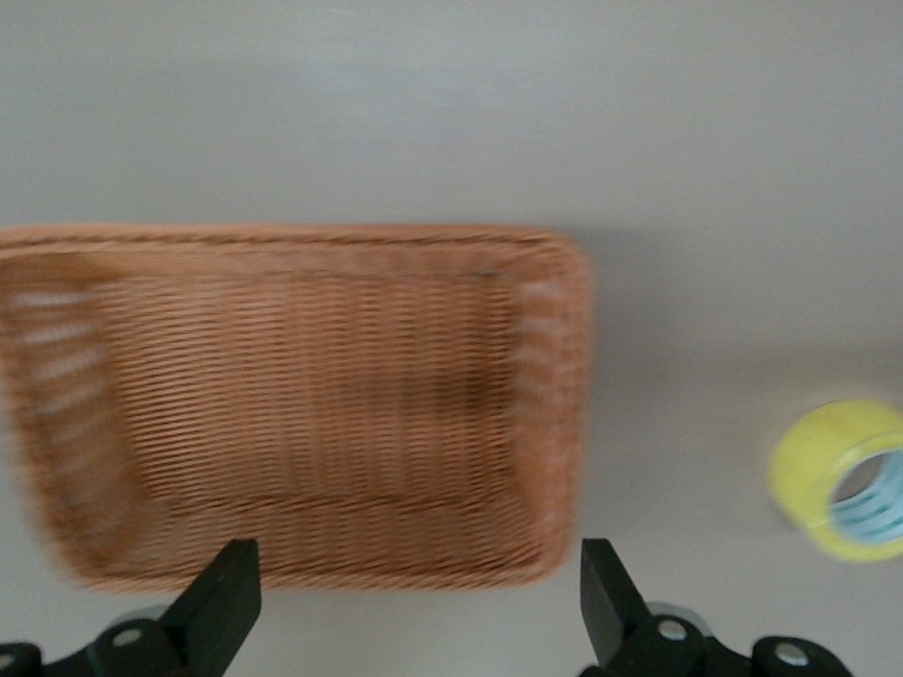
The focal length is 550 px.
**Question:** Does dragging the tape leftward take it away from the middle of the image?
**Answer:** no

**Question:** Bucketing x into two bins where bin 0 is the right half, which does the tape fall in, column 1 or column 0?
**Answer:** column 0

